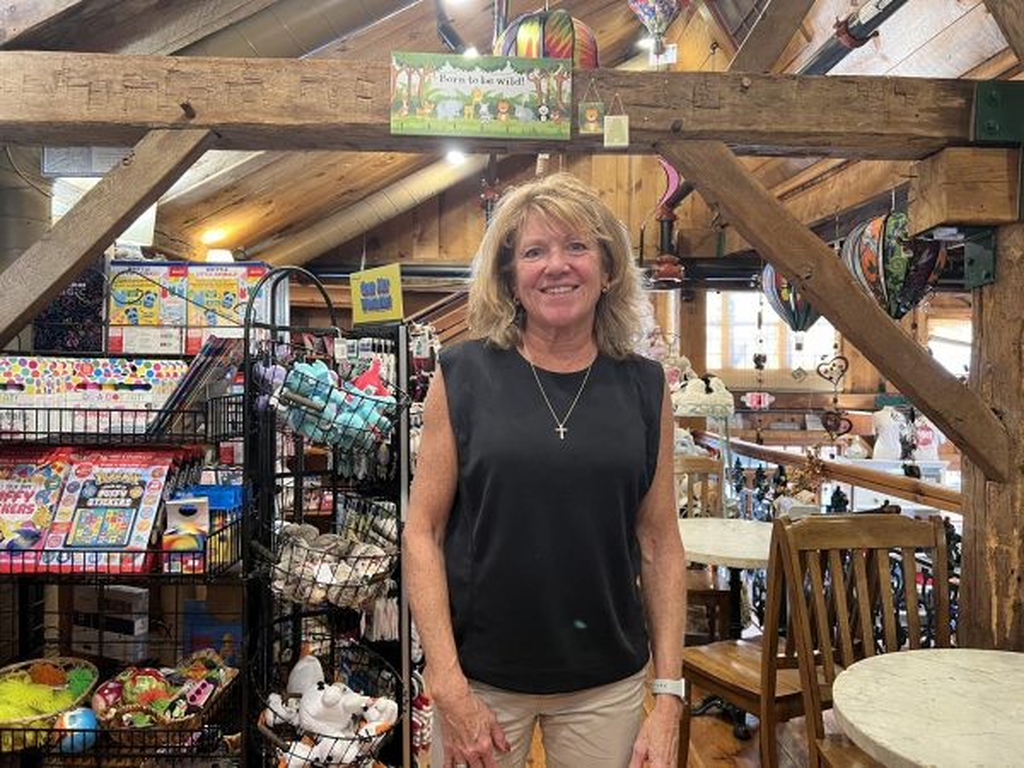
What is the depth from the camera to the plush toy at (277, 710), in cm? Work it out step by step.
Opposite edges: (261, 715), (298, 715)
Actual size parallel to the image plane ≈ 9.7 cm
Size in the image = 298 - 261 = 37 px
Focal length ≈ 800 px
Distance from the camera = focal length · actual size / size in the image = 800 · 9.7 / 37 = 209.7 cm
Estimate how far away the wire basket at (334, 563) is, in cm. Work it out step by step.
Opposite edges: (275, 559), (398, 559)
Actual size parallel to the image plane ≈ 31.3 cm
Size in the image = 398 - 275 = 123 px
Distance from the camera = focal length · actual size / size in the image = 800 · 31.3 / 123 = 203.6 cm
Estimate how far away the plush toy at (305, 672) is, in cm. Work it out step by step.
Opposite edges: (312, 646), (287, 692)
Actual size parallel to the image plane ≈ 14.3 cm
Size in the image = √((312 - 287)² + (692 - 646)²) = 52 px
Distance from the camera = focal length · actual size / size in the image = 800 · 14.3 / 52 = 220.0 cm
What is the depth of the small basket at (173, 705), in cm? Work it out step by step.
Opposite edges: (92, 707), (238, 673)
Actual size parallel to the image plane ≈ 41.5 cm
Size in the image = √((238 - 92)² + (707 - 673)²) = 150 px
Distance from the camera = focal length · actual size / size in the image = 800 · 41.5 / 150 = 221.3 cm
